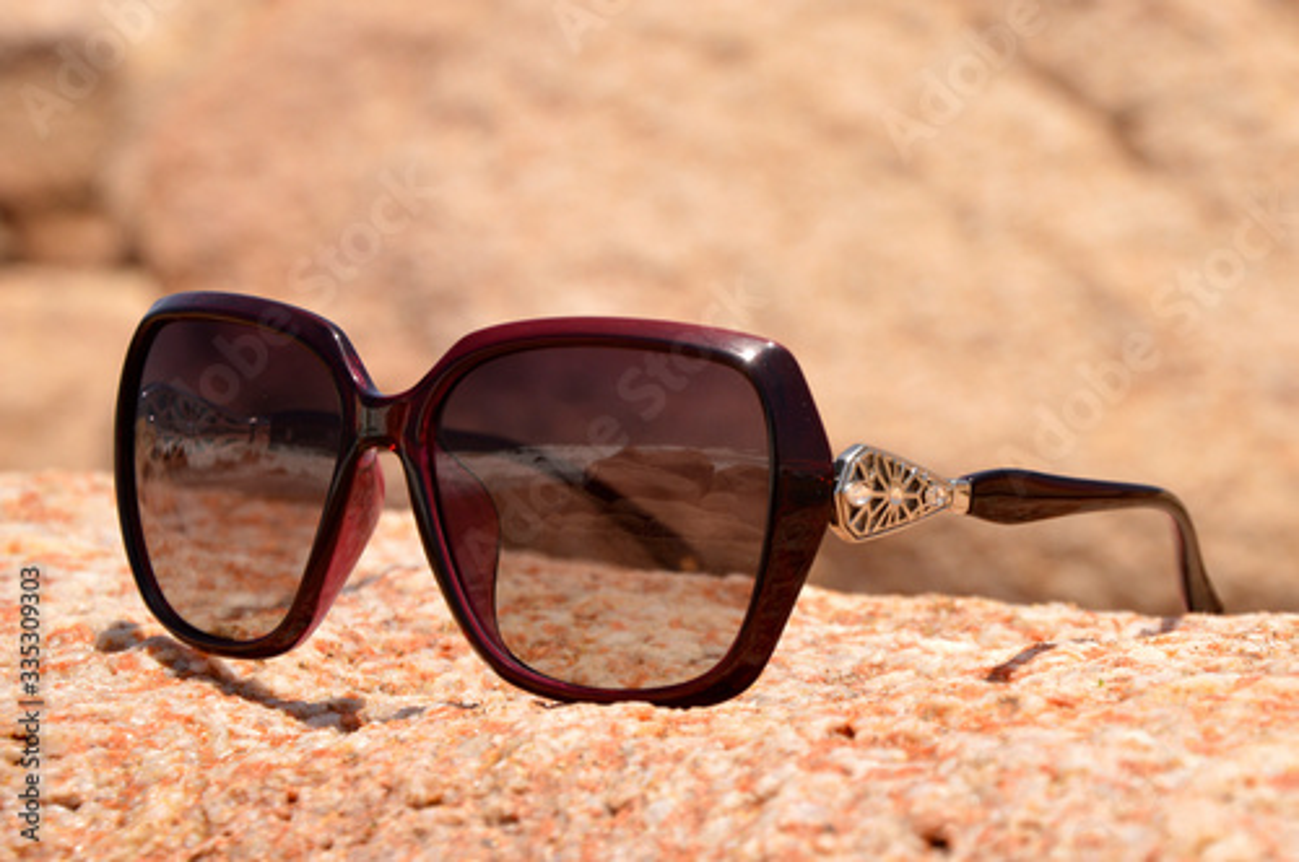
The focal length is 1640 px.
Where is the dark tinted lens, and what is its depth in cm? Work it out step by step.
Location: (606, 510)
Opposite edges: (523, 351), (697, 676)
Span in the image = sqrt((697 - 523)^2 + (676 - 351)^2) = 369 px
Physical span ≈ 6.9 cm
Depth = focal length * physical span / span in the image = 1640 * 6.9 / 369 = 30.7 cm
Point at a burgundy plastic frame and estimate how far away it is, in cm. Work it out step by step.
Location: (416, 460)
Opposite edges: (115, 450), (827, 512)
Span in the image = sqrt((827 - 115)^2 + (512 - 450)^2) = 715 px
Physical span ≈ 13.3 cm
Depth = focal length * physical span / span in the image = 1640 * 13.3 / 715 = 30.5 cm
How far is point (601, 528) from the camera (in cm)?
31.2
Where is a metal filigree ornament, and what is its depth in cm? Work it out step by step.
Location: (889, 494)
Opposite edges: (835, 494), (967, 494)
Span in the image = 967 - 835 = 132 px
Physical span ≈ 2.4 cm
Depth = focal length * physical span / span in the image = 1640 * 2.4 / 132 = 29.8 cm
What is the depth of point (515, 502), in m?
0.317
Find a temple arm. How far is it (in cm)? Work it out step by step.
Location: (996, 499)
Opposite edges: (840, 479), (1193, 536)
Span in the image = sqrt((1193 - 840)^2 + (536 - 479)^2) = 358 px
Physical span ≈ 6.6 cm
Depth = focal length * physical span / span in the image = 1640 * 6.6 / 358 = 30.2 cm
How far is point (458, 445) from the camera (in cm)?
31.6
